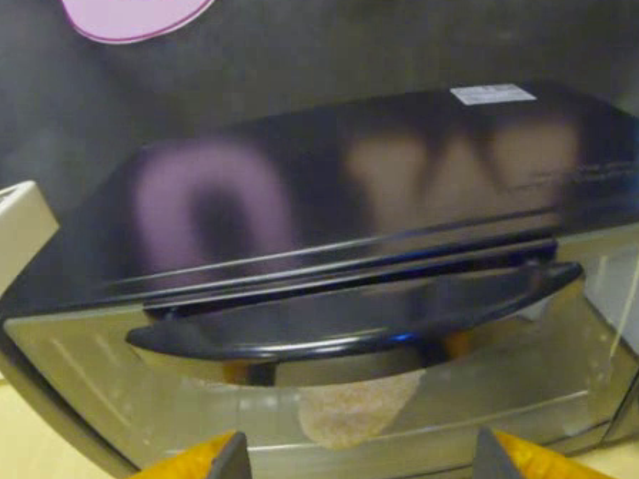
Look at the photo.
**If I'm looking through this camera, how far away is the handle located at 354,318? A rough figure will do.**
It's 5 in away.

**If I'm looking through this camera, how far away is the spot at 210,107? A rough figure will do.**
It's 24 in away.

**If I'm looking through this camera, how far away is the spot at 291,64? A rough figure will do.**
It's 23 in away.

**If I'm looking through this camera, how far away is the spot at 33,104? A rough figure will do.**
It's 24 in away.

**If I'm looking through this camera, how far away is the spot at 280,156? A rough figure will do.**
It's 9 in away.

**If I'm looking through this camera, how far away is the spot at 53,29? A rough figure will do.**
It's 21 in away.

